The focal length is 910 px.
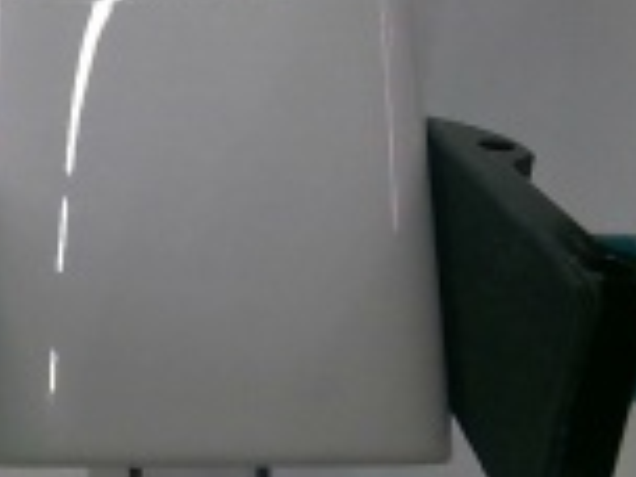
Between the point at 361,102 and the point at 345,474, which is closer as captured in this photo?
the point at 361,102

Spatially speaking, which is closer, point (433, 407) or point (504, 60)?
point (433, 407)

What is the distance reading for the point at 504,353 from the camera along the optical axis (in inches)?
3.00

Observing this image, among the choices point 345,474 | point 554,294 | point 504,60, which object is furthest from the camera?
point 504,60

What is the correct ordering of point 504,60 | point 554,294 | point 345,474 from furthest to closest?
point 504,60
point 345,474
point 554,294

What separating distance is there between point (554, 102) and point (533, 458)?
14.9cm

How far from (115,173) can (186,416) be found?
2.2 cm

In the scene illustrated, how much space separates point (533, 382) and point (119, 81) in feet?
0.138

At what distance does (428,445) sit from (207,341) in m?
0.020

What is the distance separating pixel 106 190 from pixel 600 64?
160 millimetres

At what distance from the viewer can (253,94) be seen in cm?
8.3

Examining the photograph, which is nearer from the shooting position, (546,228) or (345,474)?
(546,228)

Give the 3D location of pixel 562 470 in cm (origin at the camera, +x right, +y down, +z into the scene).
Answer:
(1.7, 1.7, 7.2)

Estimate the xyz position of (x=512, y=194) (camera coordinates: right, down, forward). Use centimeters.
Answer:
(1.5, -0.4, 7.8)

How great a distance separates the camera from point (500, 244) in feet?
0.251

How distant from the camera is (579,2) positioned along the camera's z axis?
222mm

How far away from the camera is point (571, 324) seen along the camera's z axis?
68 mm

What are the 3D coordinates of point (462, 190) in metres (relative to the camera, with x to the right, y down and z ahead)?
(0.012, -0.004, 0.082)

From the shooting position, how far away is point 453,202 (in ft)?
0.273

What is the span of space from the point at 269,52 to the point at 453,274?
0.084 ft

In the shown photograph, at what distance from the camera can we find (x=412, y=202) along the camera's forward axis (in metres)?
0.084

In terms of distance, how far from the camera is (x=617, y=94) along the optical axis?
0.690ft

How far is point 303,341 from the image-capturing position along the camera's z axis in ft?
0.259
